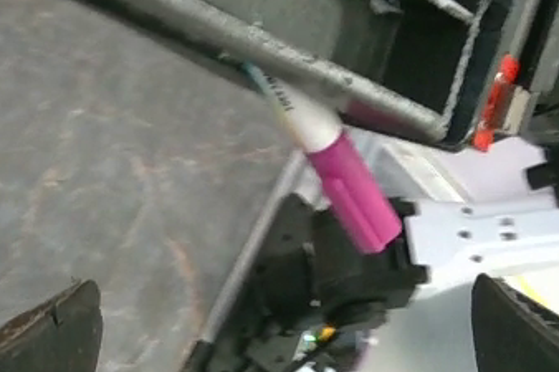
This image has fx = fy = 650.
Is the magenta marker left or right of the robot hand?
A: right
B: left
A
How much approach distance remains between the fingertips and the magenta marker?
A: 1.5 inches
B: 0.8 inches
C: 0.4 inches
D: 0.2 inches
B
